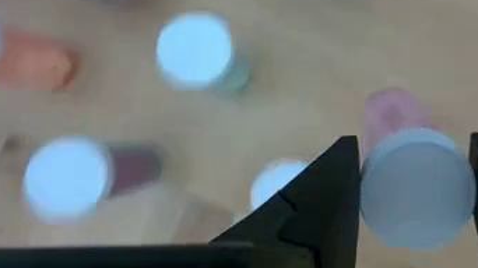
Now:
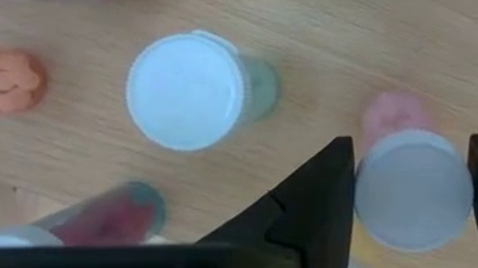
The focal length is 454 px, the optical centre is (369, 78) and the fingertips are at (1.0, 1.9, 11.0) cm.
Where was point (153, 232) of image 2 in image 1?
[152, 181]
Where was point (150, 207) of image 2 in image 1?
[149, 163]
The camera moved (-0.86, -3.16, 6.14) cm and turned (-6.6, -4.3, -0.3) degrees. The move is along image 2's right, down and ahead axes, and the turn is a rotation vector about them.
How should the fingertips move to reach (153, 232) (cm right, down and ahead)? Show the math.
Match in image 1: (152, 181)
Lens distortion: small
With the camera's turn undone = (152, 181) rotated by (6.6, 4.3, 0.3) degrees = (196, 124)
Shift in y = 124 - 232 = -108 px
Pixels from centre = 124 - 78 = 46 px
Depth = (focal length · move down - pixels from centre · move ahead) / shift = (454 · (-3.16) - 46 · 6.14) / (-108) = (-1434.64 - 282.44) / (-108) = -1717.08 / (-108) = 15.9 cm
Right of the camera = (x - centre x) · depth / focal length = (153 - 369) · 15.9 / 454 = -7.6 cm
Down from the camera = (y - centre y) · depth / focal length = (232 - 78) · 15.9 / 454 = 5.4 cm
From the fingertips = (right, down, depth) - fingertips = (-7.6, 5.4, 15.9) - (1.0, 1.9, 11.0) = (-8.6, 3.5, 4.9) cm
If I closed now, would that point be between the fingertips? no
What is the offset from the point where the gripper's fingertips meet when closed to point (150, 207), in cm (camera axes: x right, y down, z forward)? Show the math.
Match in image 1: (149, 163)
Lens distortion: small
With the camera's turn undone = (149, 163) rotated by (6.6, 4.3, 0.3) degrees = (192, 107)
Shift in y = 107 - 207 = -100 px
Pixels from centre = 107 - 78 = 29 px
Depth = (focal length · move down - pixels from centre · move ahead) / shift = (454 · (-3.16) - 29 · 6.14) / (-100) = (-1434.64 - 178.06) / (-100) = -1612.7 / (-100) = 16.1 cm
Right of the camera = (x - centre x) · depth / focal length = (150 - 369) · 16.1 / 454 = -7.8 cm
Down from the camera = (y - centre y) · depth / focal length = (207 - 78) · 16.1 / 454 = 4.6 cm
From the fingertips = (right, down, depth) - fingertips = (-7.8, 4.6, 16.1) - (1.0, 1.9, 11.0) = (-8.8, 2.7, 5.1) cm
If I closed now, would that point be between the fingertips? no
